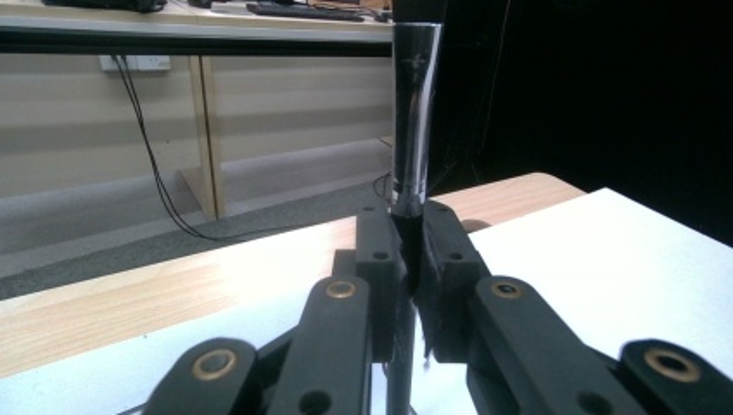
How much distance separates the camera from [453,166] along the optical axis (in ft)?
5.063

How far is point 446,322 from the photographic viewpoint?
0.079 metres

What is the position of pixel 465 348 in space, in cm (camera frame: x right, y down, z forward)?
(2.1, 3.0, 8.0)

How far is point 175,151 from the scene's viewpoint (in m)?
1.268

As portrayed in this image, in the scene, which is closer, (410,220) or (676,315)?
(410,220)

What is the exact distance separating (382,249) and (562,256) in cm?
37.3

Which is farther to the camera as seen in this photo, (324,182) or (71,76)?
(324,182)

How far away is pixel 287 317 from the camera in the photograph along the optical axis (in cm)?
27.8

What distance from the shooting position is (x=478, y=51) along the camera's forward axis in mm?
1284

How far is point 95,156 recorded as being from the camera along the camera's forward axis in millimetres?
1128

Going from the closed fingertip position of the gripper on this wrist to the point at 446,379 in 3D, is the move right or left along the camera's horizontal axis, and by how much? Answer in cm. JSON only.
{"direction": "right", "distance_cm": 4.4}

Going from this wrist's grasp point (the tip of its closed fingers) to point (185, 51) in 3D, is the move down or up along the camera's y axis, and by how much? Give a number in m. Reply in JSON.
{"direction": "up", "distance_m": 0.347}

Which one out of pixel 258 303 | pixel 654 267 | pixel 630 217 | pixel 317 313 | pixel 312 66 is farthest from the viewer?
pixel 312 66

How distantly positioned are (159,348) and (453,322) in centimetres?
23.2

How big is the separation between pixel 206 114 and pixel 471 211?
1093 mm

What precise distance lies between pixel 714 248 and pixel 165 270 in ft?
1.971

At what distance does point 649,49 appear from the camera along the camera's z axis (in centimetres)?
97.3

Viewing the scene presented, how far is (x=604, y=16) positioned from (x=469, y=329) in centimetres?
131.6

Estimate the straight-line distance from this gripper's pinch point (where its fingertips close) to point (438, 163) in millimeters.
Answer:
1422

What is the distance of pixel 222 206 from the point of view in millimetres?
1487

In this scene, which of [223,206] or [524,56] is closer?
[524,56]

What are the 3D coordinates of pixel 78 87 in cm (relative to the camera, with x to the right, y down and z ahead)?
(-79.3, -33.1, 102.1)

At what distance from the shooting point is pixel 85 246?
1252mm

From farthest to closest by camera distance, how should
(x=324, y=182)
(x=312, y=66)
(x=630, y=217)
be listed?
(x=324, y=182) > (x=312, y=66) > (x=630, y=217)

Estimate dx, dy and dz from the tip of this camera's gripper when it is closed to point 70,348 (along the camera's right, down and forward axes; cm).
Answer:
(-21.4, 8.9, 14.2)

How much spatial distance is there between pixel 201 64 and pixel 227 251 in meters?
1.043

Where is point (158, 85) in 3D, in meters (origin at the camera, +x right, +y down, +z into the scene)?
(-0.637, -0.372, 1.134)
